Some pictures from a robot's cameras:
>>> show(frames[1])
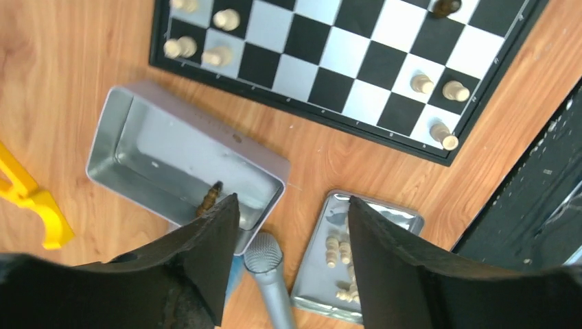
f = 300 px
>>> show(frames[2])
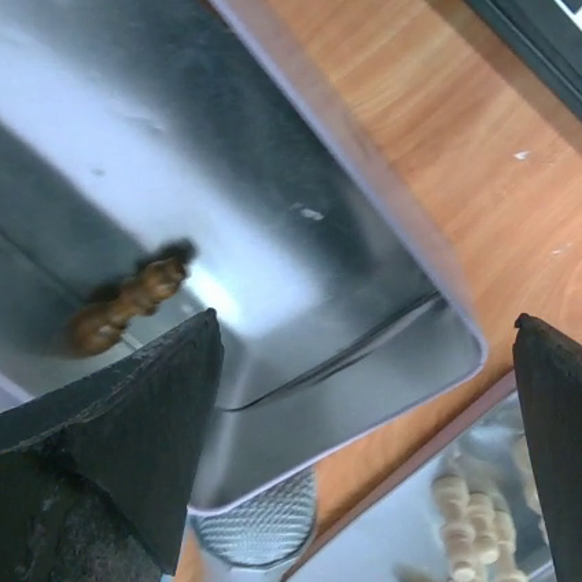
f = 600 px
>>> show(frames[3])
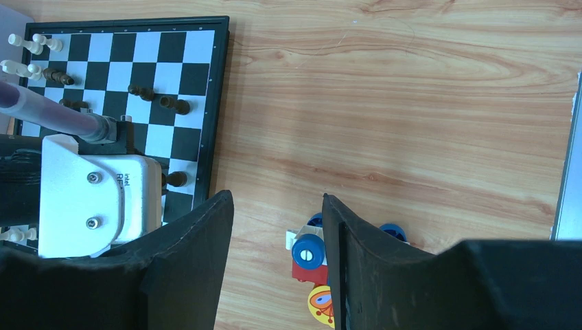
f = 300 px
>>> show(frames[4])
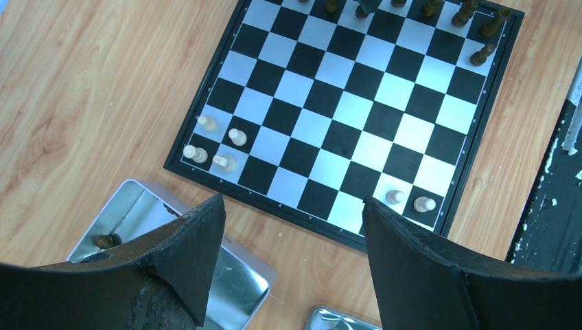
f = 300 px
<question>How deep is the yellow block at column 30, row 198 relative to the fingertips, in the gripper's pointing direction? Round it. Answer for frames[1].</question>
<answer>around 12 cm</answer>
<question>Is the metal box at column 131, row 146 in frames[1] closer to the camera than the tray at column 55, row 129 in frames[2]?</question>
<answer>no</answer>
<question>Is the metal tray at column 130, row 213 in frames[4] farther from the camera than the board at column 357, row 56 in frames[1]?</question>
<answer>yes</answer>
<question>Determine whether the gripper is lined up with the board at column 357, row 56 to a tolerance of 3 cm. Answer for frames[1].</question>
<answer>no</answer>
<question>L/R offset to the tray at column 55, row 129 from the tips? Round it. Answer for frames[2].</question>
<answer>left: 9 cm</answer>
